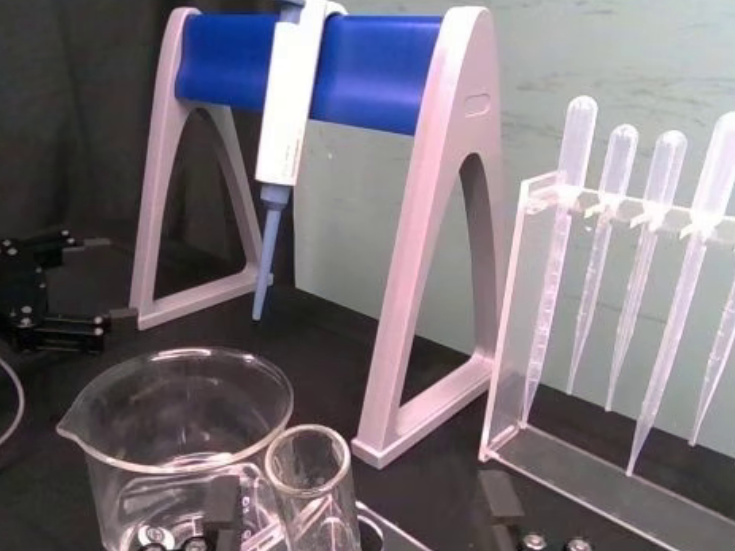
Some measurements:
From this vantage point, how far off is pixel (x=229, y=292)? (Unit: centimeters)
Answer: 64.0 centimeters
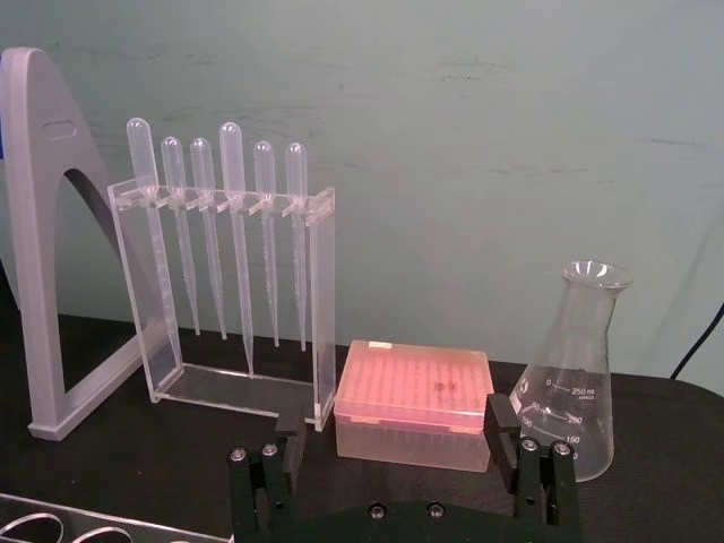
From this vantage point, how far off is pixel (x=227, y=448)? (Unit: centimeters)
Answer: 34.1 centimeters
